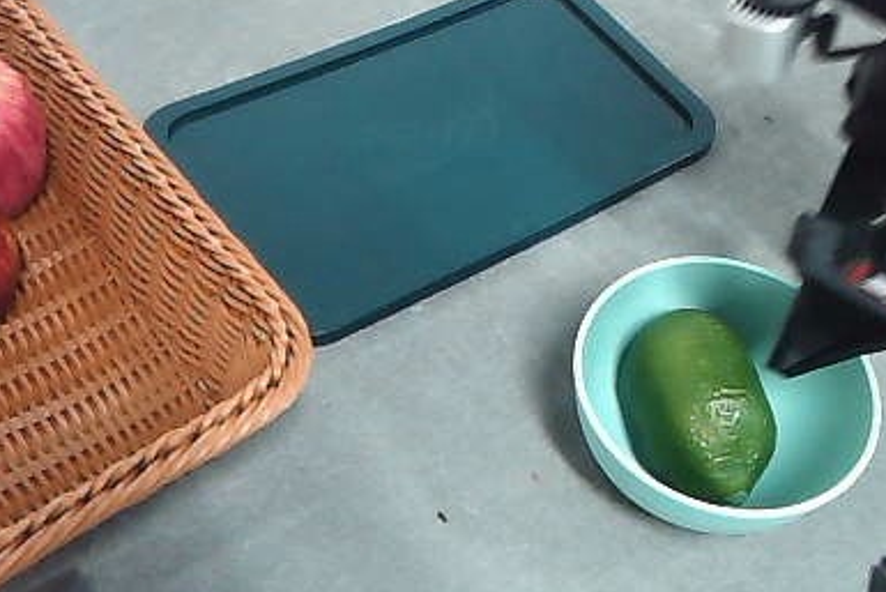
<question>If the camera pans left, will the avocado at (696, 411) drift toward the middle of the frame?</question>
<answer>no</answer>
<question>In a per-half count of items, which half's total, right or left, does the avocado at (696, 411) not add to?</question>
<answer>left</answer>
